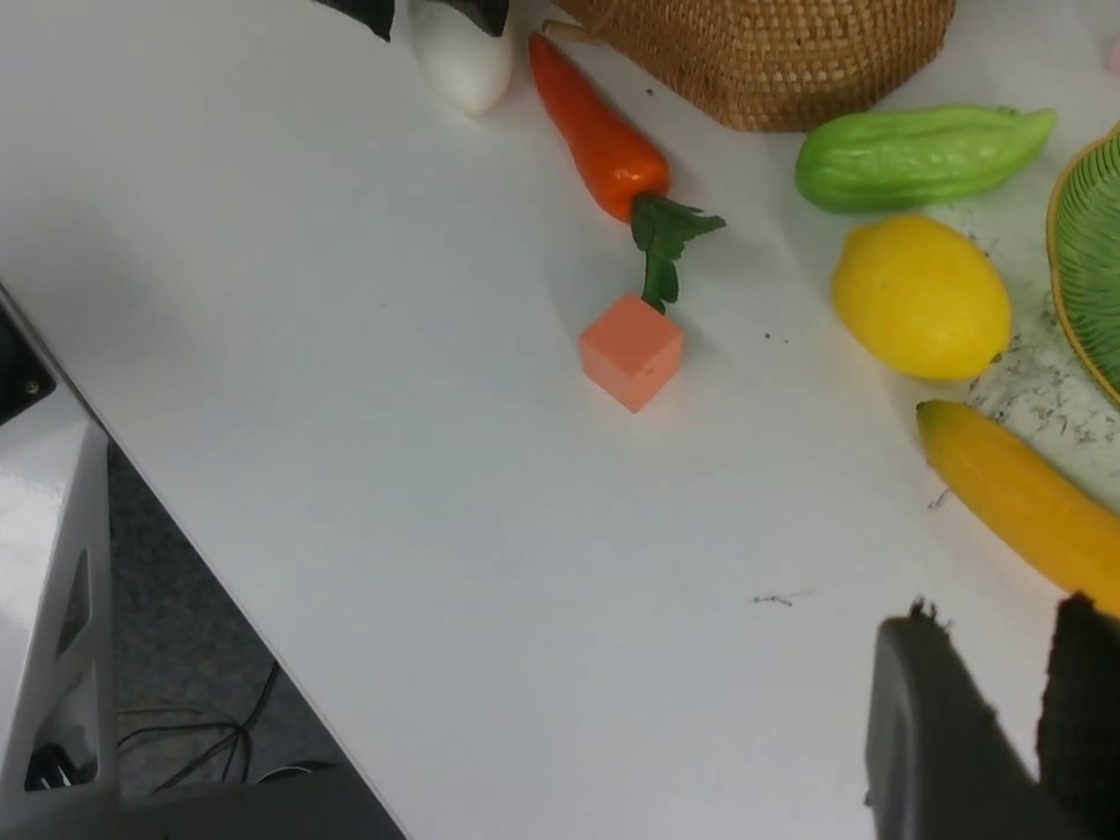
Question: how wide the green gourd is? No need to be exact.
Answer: 5 centimetres

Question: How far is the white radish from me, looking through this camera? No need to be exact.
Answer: 59 centimetres

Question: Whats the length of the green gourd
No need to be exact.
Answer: 12 centimetres

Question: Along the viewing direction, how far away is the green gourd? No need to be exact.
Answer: 53 centimetres

